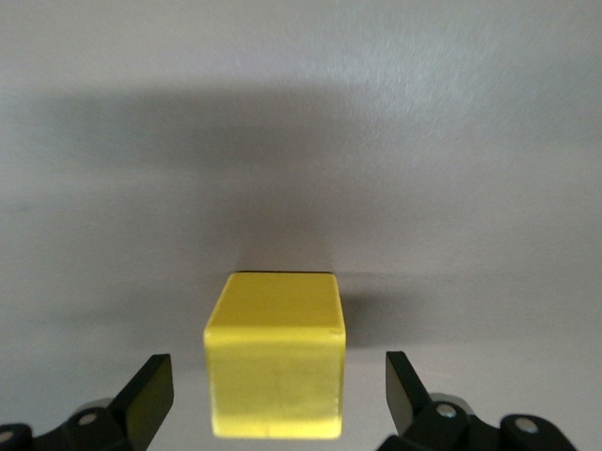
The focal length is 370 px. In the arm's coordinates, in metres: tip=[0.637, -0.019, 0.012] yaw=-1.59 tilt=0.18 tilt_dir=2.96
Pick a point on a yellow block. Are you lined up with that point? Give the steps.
Yellow block: at (274, 370)
Where the gripper would land: (279, 359)
Error right in the image: about 0.002 m
Error up in the image: about 0.018 m (measured parallel to the ground, though from here the point appears below the landing spot)
Image right, in the arm's axes = (cos(yaw), sin(yaw)) = (cos(-1.59), sin(-1.59)) = (-0.019, -1.000)
Image up, in the arm's axes = (-sin(yaw), cos(yaw)) = (1.000, -0.019)
Move = error right * image right + error up * image up = 0.002 * (-0.019, -1.000) + 0.018 * (1.000, -0.019) = (0.018, -0.002) m
New position = tip + move = (0.637, -0.019) + (0.018, -0.002) = (0.655, -0.021) m
Distance to move = sqrt(0.018^2 + (-0.002)^2) = 0.018 m
Lined up (within 0.02 m)? 0.018 < 0.02, so yes
